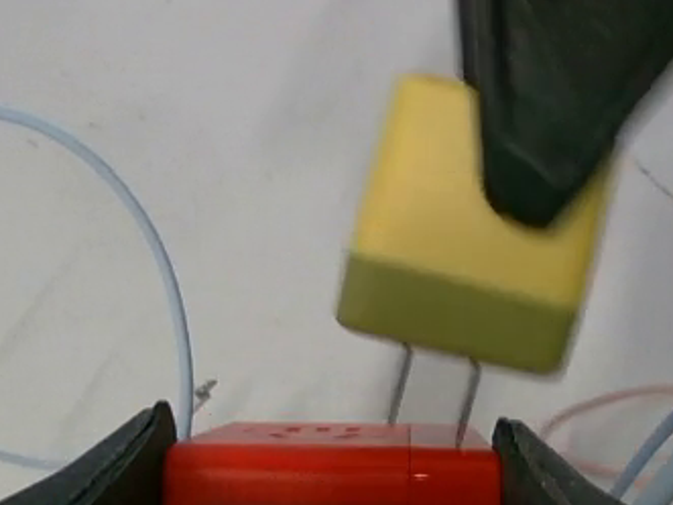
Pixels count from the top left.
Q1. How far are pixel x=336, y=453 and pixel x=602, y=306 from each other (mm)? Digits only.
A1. 230

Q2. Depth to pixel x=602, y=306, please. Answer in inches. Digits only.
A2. 13.1

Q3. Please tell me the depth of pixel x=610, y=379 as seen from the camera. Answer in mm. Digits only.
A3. 310

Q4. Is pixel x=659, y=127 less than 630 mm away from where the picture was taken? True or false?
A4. true

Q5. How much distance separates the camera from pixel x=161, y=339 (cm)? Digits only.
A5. 36.6

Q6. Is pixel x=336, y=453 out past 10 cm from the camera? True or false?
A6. true

